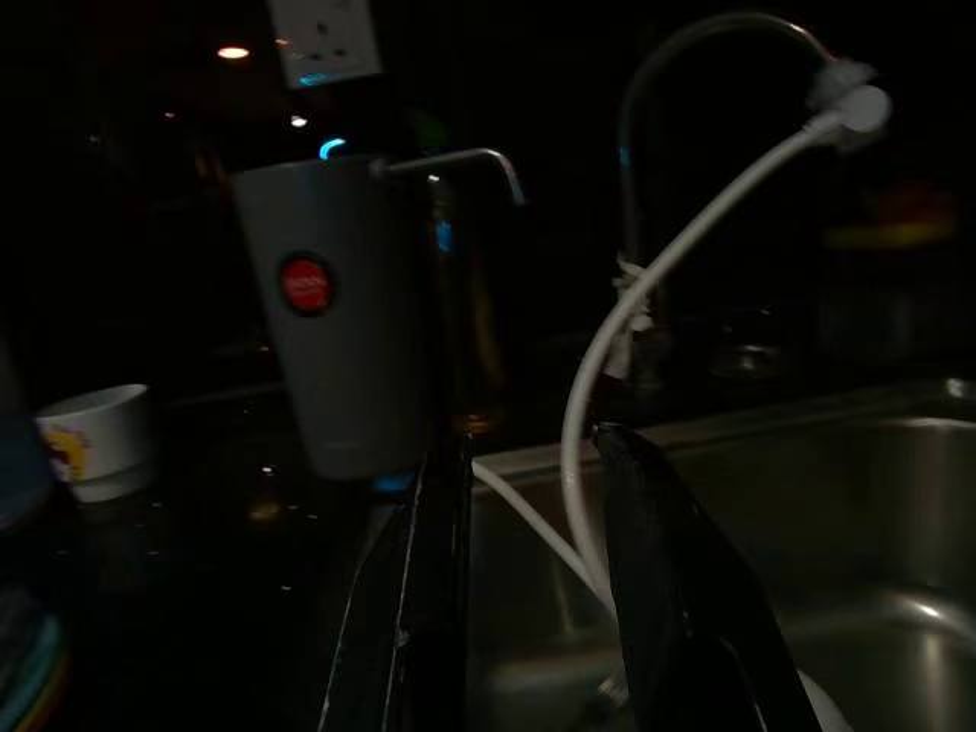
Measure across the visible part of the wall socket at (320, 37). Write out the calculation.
Real span ≈ 8.2 cm
Edges: (279, 45), (372, 28)
Span in the image = sqrt((372 - 279)^2 + (45 - 28)^2) = 95 px
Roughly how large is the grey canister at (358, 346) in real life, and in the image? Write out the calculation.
Real span ≈ 23.3 cm
Edges: (309, 161), (392, 472)
Span in the image = sqrt((392 - 309)^2 + (472 - 161)^2) = 322 px
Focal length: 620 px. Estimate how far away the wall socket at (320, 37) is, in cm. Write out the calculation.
Depth = focal length * real span / span in the image = 620 * 8.2 / 95 = 53.5 cm
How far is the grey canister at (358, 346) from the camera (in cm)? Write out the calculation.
Depth = focal length * real span / span in the image = 620 * 23.3 / 322 = 44.9 cm
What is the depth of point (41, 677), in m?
0.281
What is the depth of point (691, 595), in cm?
6.7
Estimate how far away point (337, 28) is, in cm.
52.7
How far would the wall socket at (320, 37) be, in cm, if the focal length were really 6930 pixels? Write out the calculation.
Depth = focal length * real span / span in the image = 6930 * 8.2 / 95 = 598.2 cm
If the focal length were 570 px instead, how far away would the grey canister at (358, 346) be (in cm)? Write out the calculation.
Depth = focal length * real span / span in the image = 570 * 23.3 / 322 = 41.2 cm
